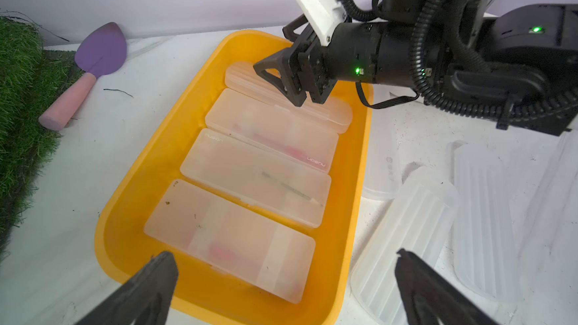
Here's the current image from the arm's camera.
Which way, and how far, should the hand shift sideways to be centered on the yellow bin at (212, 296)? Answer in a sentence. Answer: With respect to the gripper tips, the lateral displacement of the yellow bin is 7.6 cm left.
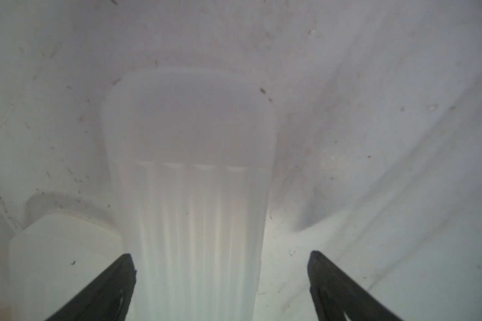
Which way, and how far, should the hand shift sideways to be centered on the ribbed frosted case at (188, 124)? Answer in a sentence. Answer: With respect to the gripper tips, the lateral displacement of the ribbed frosted case at (188, 124) is 1.6 cm left.
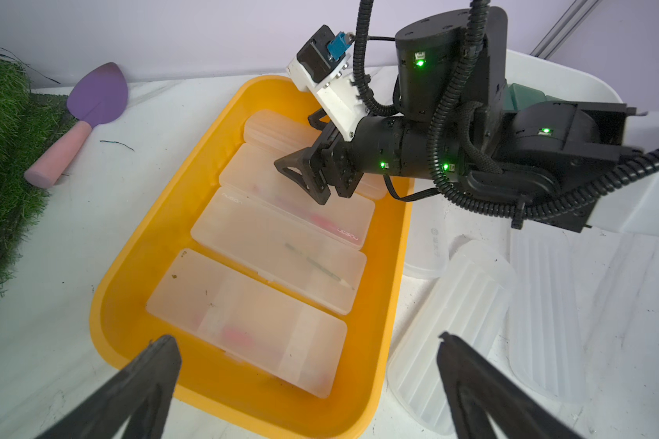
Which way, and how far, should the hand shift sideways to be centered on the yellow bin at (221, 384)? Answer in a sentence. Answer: With respect to the gripper tips, the lateral displacement of the yellow bin is 7.6 cm left.
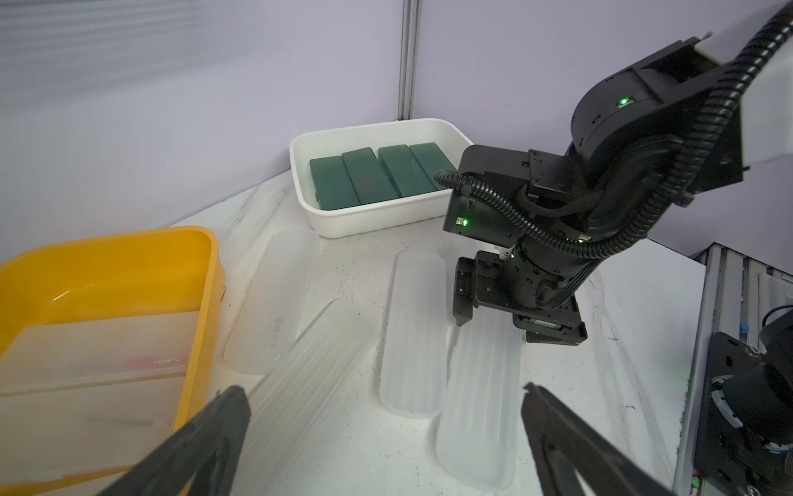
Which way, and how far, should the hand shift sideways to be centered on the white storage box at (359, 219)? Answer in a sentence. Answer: With respect to the gripper tips, the lateral displacement of the white storage box at (359, 219) is 4.9 cm left.
